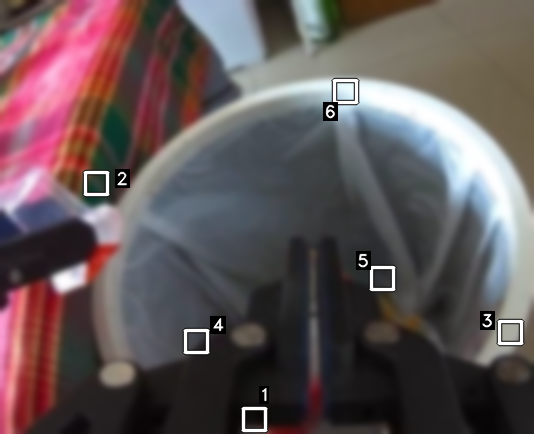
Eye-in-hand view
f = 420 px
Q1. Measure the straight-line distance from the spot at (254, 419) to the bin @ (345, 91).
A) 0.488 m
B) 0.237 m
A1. B

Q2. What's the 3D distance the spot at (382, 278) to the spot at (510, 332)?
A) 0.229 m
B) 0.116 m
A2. A

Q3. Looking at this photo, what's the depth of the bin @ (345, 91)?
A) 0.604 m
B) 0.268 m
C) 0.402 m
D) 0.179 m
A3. B

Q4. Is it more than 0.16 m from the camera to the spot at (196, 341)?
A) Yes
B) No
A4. A

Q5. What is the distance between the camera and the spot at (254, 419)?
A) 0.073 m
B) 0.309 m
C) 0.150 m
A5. A

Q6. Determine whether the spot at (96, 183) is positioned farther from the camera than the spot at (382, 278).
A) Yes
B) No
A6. B

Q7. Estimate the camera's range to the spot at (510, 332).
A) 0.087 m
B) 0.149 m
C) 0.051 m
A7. B

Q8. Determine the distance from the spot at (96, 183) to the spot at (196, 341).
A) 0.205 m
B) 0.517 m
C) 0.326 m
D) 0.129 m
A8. D

